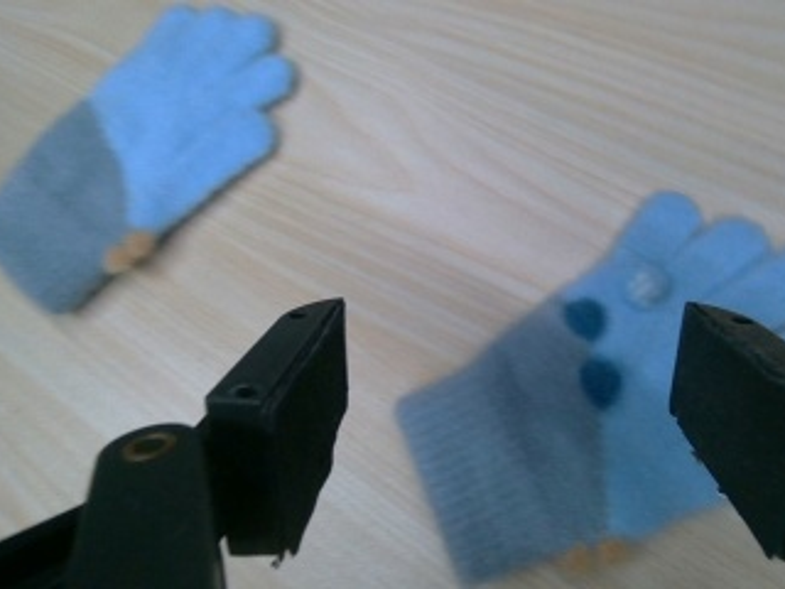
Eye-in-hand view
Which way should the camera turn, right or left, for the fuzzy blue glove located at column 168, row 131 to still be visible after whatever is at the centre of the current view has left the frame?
left
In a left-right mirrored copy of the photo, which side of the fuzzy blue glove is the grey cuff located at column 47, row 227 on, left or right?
right
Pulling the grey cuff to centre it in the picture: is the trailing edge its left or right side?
left
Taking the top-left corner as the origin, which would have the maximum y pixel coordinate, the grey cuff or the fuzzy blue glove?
the grey cuff
